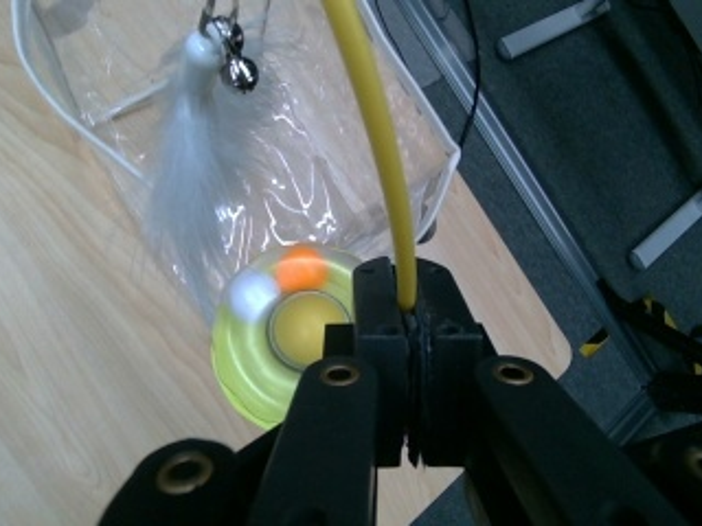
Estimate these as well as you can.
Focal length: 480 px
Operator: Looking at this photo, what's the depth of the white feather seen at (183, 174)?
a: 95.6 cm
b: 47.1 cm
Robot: b
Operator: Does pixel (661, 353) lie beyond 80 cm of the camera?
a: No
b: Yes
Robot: b
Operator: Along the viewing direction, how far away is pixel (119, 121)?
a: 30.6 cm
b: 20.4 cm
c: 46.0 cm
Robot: c
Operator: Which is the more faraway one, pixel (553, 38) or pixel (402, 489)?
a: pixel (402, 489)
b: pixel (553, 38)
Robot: b
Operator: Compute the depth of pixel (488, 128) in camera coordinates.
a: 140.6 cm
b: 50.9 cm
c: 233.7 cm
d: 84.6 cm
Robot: a
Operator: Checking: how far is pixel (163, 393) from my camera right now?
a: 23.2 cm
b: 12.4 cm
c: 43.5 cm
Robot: c
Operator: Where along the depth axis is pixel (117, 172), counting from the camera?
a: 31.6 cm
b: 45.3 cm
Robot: b
